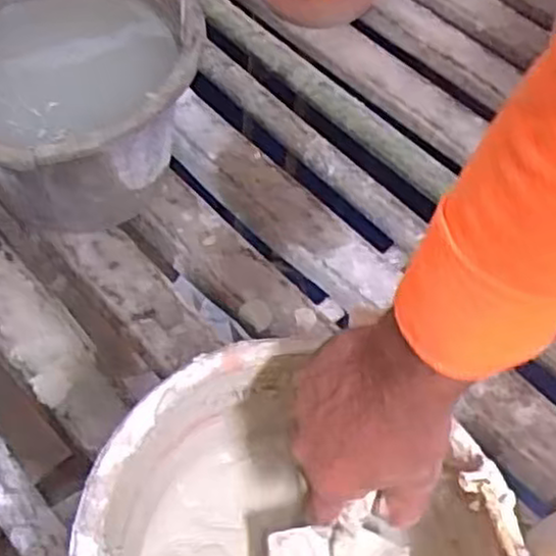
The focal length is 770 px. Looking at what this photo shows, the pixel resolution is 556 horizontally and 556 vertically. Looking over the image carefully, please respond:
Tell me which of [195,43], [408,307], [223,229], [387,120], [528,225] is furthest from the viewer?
[387,120]

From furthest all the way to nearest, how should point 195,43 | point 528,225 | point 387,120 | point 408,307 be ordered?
1. point 387,120
2. point 195,43
3. point 408,307
4. point 528,225

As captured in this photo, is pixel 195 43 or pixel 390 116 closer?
pixel 195 43

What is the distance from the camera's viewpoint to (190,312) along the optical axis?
2.568 feet

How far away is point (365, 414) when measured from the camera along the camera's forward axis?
1.455 ft

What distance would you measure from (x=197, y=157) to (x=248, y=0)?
0.323 metres

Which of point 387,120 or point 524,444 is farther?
point 387,120

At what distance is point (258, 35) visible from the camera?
104.3 cm

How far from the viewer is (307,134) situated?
3.073 feet

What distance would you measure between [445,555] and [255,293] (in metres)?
0.335

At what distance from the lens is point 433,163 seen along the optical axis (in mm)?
922

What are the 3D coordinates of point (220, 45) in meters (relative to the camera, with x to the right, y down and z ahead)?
(-0.078, -0.316, 1.030)

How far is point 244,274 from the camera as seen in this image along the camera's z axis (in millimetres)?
809

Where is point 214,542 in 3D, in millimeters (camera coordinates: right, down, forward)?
(-46, 192, 575)

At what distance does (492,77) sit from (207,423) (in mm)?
660

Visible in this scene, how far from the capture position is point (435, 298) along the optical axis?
0.384m

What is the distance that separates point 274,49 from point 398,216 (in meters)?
0.316

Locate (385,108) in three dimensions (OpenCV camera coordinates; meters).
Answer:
(0.139, -0.219, 0.990)

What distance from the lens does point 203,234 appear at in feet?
2.764

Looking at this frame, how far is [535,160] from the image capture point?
31.7cm

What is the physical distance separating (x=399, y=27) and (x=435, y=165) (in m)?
0.249

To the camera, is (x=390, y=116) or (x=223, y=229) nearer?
(x=223, y=229)

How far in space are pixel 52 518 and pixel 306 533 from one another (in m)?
0.252
